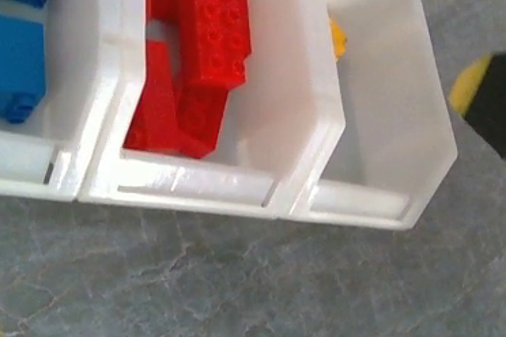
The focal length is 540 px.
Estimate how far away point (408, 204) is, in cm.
37.1
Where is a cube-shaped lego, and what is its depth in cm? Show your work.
Position in the image: (3, 49)
Endpoints: (2, 16), (2, 117)
Size in the image = 117 − 16 = 101 px
Actual size ≈ 4.6 cm
Distance from the camera = focal length × actual size ÷ size in the image = 540 × 4.6 ÷ 101 = 24.6 cm
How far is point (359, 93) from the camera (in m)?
0.432
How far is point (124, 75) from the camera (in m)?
0.221
